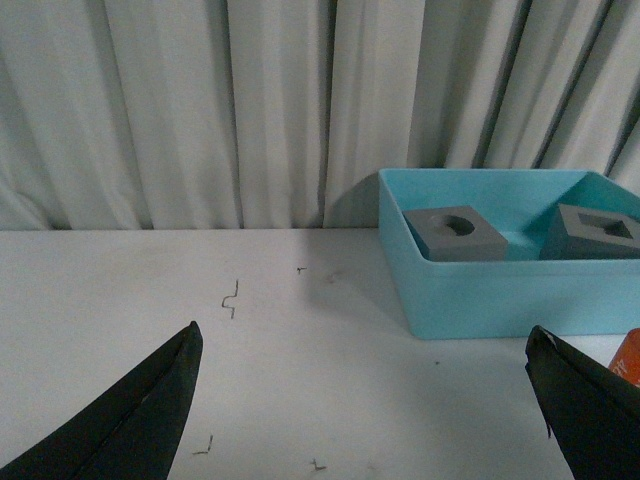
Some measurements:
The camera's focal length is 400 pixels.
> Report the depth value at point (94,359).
39.0 cm
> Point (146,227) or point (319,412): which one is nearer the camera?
Point (319,412)
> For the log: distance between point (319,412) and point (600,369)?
29.4 cm
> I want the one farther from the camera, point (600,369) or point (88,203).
Point (88,203)
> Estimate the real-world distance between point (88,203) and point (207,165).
18.6 cm
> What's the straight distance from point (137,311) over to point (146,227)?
19.6 cm
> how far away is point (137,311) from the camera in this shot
45.0 cm
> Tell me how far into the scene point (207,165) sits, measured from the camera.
54.2 cm
